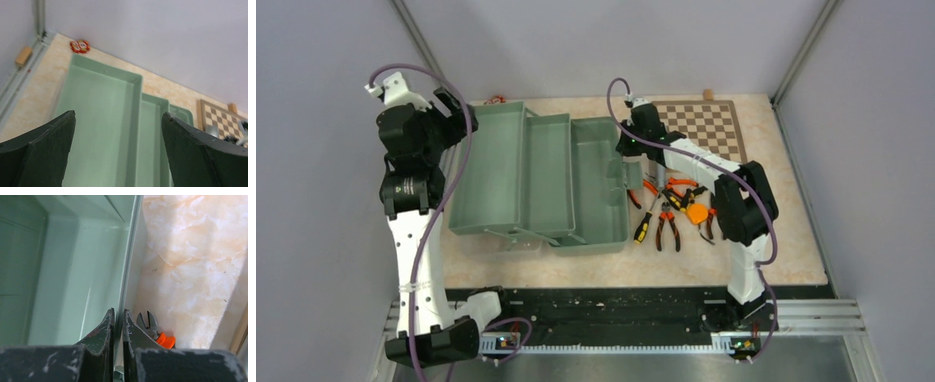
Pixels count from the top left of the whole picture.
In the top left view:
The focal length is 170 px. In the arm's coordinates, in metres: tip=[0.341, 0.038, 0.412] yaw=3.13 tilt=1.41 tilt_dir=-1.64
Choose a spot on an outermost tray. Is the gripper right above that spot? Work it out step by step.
Outermost tray: pixel (97, 109)
Going straight down, the gripper lands at: (79, 155)
Offset right in the picture ~ 0.027 m
Offset up in the picture ~ 0.096 m
Picture right, in the arm's axes = (cos(yaw), sin(yaw)) = (cos(3.13), sin(3.13)) = (-1.000, 0.012)
Picture up, in the arm's axes = (-sin(yaw), cos(yaw)) = (-0.012, -1.000)
Move = offset right * picture right + offset up * picture up = 0.027 * (-1.000, 0.012) + 0.096 * (-0.012, -1.000) = (-0.028, -0.096) m
Goal = tip + move = (0.341, 0.038) + (-0.028, -0.096) = (0.313, -0.058) m
Distance to move = sqrt((-0.028)**2 + (-0.096)**2) = 0.100 m
Lined up (within 0.02 m)? 0.100 >= 0.02, so no
